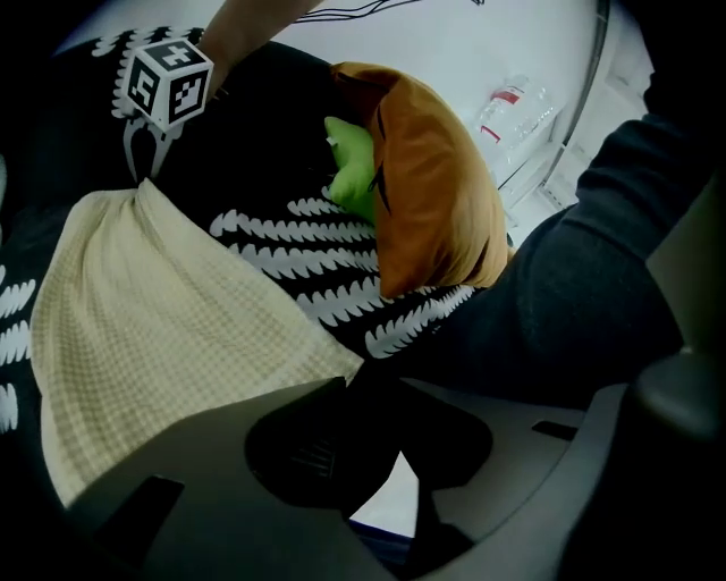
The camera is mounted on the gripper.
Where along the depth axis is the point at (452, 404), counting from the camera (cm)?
approximately 5.7 centimeters
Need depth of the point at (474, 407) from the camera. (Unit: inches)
approximately 2.0 inches
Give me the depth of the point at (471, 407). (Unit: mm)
approximately 52 millimeters
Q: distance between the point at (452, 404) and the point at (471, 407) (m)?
approximately 0.008 meters
